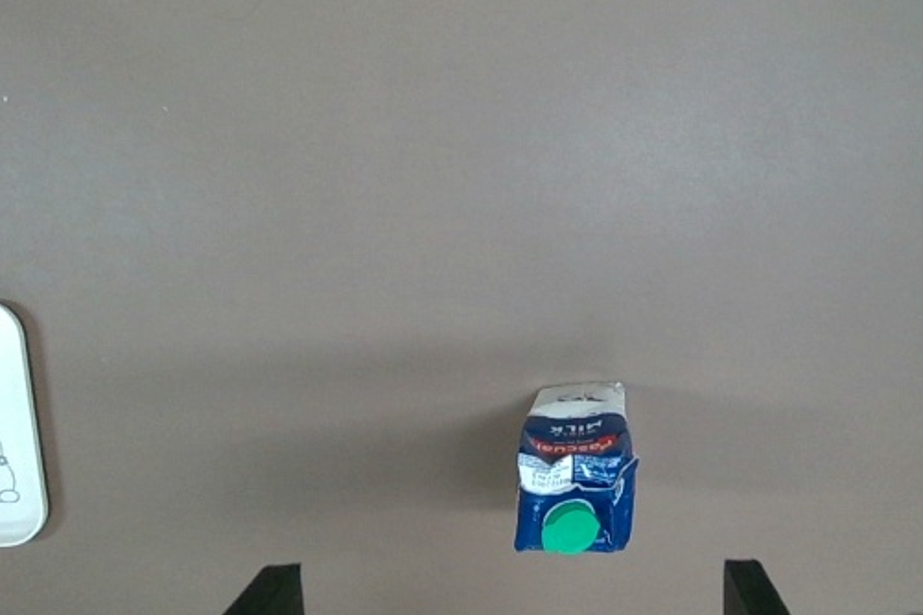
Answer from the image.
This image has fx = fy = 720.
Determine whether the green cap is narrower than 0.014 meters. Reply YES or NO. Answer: NO.
